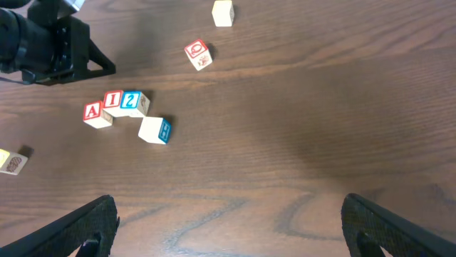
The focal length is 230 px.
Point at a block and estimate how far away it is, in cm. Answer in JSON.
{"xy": [154, 133], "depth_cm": 31.6}
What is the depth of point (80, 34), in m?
0.276
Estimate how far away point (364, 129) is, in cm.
29.4
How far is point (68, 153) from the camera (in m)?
0.368
